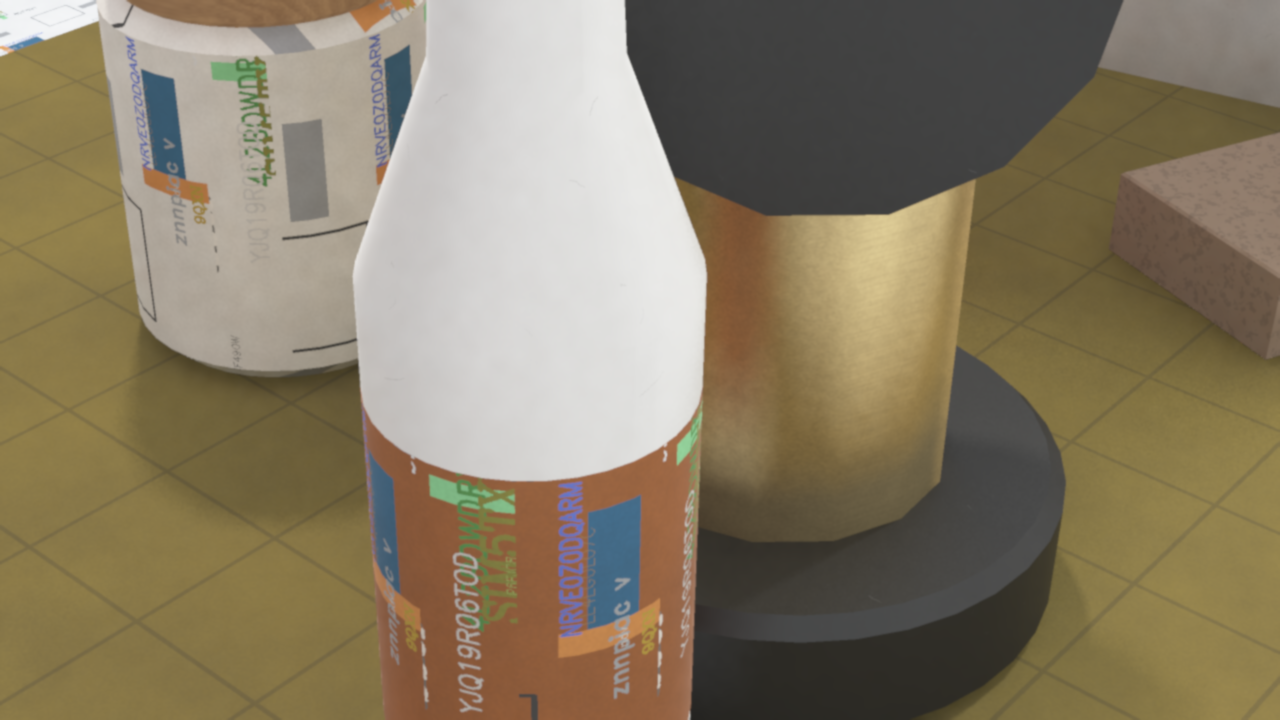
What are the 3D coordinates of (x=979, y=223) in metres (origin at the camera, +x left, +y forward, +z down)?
(-0.108, 0.644, -0.043)

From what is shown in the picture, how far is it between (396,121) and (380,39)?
1.00 inches

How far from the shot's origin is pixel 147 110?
1.715 feet

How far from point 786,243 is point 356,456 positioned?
171mm

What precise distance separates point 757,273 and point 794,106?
0.163 ft

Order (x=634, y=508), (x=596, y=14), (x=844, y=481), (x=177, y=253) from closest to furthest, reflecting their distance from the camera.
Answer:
1. (x=596, y=14)
2. (x=634, y=508)
3. (x=844, y=481)
4. (x=177, y=253)

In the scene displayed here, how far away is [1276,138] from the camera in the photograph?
2.087 ft

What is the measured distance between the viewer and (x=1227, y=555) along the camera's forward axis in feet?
1.651

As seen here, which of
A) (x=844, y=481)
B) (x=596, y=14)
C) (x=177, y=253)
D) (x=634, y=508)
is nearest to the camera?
(x=596, y=14)

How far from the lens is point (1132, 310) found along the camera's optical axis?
60.1cm

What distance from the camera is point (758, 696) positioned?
435mm

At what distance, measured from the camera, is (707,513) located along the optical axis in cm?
45.0

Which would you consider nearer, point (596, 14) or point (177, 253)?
point (596, 14)

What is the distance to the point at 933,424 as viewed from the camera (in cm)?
45.3

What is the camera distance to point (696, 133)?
0.374 m

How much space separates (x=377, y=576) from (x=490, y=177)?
90 millimetres

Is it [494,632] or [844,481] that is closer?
[494,632]

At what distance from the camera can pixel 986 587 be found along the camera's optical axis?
44.0 centimetres

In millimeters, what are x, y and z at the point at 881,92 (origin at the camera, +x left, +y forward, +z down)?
(-44, 371, -49)

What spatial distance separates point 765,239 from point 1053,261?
241 mm

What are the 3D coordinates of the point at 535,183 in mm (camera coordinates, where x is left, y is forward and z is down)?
(16, 313, -27)

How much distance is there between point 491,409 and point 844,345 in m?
0.118

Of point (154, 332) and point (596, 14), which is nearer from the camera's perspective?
point (596, 14)
